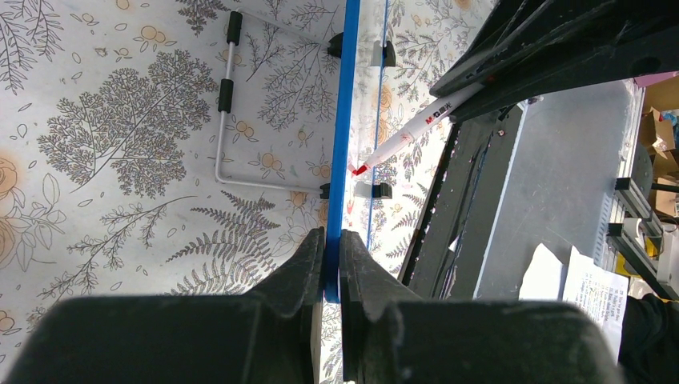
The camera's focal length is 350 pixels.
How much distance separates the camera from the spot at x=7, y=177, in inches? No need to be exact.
8 inches.
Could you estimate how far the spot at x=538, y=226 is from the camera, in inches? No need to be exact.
22 inches.
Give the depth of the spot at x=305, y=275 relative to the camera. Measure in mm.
92 millimetres.
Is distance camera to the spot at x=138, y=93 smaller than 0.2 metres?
No.
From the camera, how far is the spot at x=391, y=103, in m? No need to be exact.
0.39 metres.
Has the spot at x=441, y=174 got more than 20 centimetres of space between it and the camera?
Yes.
